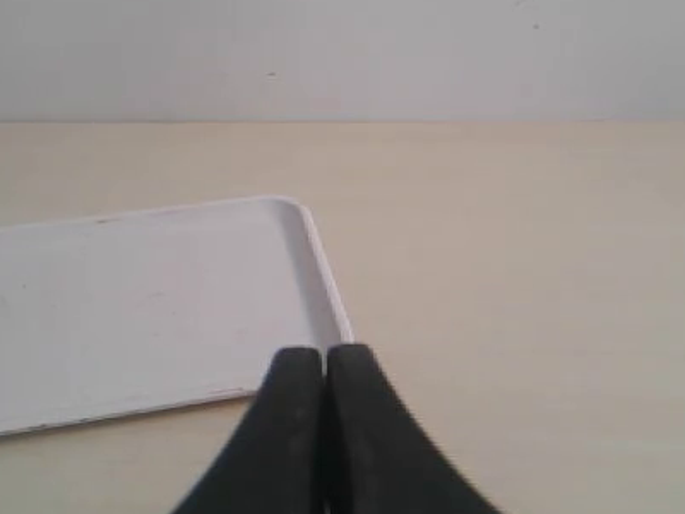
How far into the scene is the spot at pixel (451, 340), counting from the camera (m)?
0.457 m.

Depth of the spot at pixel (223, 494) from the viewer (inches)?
3.2 in.

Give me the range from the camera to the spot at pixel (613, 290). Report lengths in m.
0.492 m.

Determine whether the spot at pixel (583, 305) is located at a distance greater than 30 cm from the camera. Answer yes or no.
Yes.

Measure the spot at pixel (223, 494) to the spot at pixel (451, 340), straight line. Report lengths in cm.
38.1 cm.

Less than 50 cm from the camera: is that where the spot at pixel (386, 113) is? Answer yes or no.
No.

